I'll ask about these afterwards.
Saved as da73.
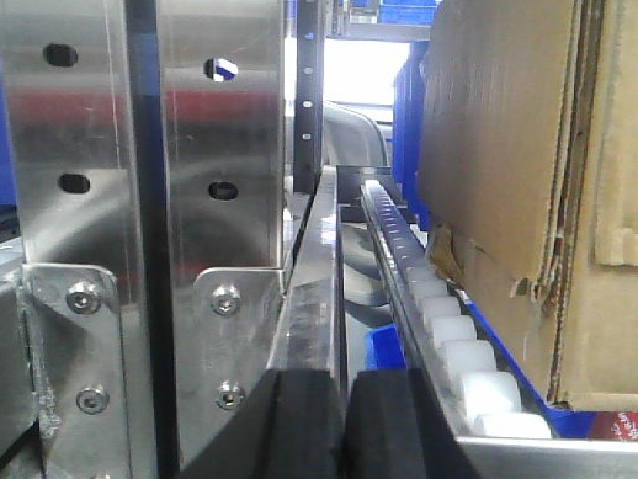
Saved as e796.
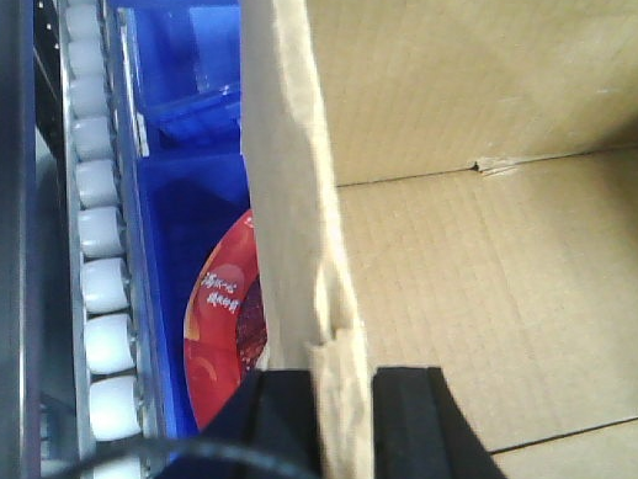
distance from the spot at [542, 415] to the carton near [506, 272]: 3 inches
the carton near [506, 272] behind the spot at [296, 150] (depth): 9 inches
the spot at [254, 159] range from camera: 7 inches
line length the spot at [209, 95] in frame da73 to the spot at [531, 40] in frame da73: 5 inches
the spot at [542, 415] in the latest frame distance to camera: 12 inches
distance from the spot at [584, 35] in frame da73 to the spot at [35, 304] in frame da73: 9 inches
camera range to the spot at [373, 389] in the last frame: 4 inches
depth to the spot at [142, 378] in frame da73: 11 inches
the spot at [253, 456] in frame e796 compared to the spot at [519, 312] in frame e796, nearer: the spot at [253, 456] in frame e796
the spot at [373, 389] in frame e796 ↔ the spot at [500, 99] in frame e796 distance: 9 inches
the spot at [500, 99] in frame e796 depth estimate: 12 inches
